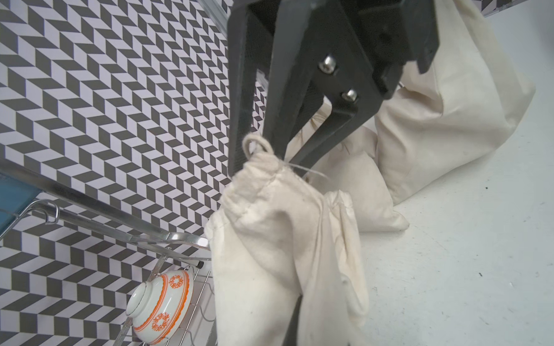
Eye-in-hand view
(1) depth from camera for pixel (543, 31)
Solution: Approximately 289 millimeters.
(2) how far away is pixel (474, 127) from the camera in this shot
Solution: I'd say 194 millimeters.
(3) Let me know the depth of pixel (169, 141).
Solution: 547 millimeters, roughly.
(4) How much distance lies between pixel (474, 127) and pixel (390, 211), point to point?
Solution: Roughly 119 millimeters in a straight line.
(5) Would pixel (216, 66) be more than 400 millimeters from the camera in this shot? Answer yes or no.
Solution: yes
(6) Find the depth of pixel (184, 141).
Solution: Its depth is about 571 millimeters.
